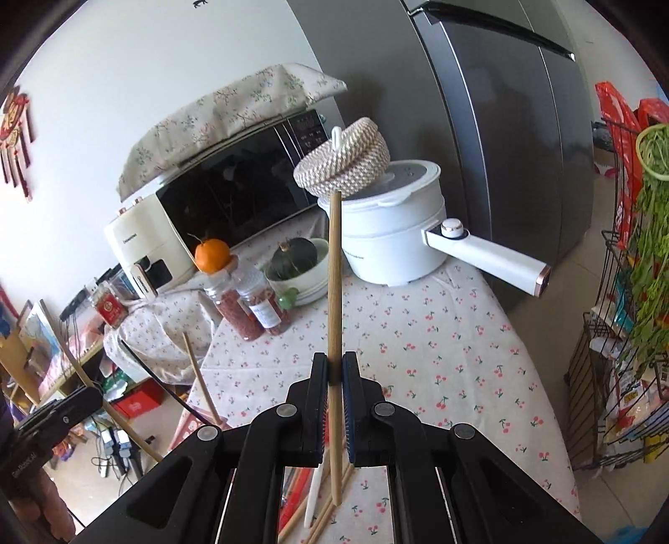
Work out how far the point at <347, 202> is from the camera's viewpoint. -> I'd estimate 15.5 in.
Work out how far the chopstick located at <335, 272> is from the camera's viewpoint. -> I'd estimate 5.6 in.
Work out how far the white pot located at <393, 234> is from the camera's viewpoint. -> I'd estimate 15.6 in.
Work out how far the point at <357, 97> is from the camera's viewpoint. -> I'd estimate 24.2 in.
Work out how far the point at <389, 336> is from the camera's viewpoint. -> I'd estimate 15.6 in.
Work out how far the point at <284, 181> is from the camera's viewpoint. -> I'd estimate 23.3 in.
